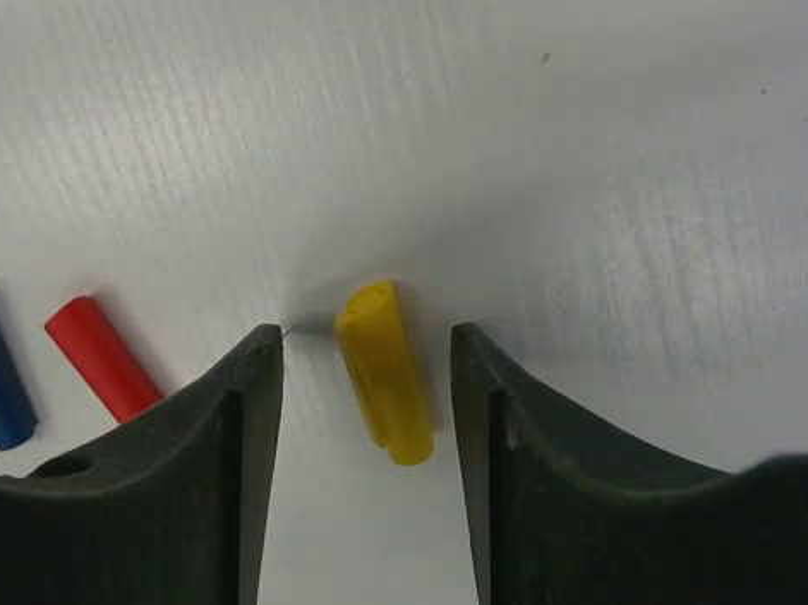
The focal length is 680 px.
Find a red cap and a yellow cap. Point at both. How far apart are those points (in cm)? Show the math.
Red cap: pixel (79, 328), depth ≈ 15.6 cm
Yellow cap: pixel (369, 328), depth ≈ 14.6 cm
Offset across the image ≈ 6.7 cm
Depth offset = 15.6 - 14.6 = 1.0 cm
Total distance = √(offset across the image² + depth offset²) = √(6.7² + 1.0²) = 6.8 cm
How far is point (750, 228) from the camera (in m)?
0.133
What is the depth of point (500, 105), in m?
0.133
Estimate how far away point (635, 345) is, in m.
0.145
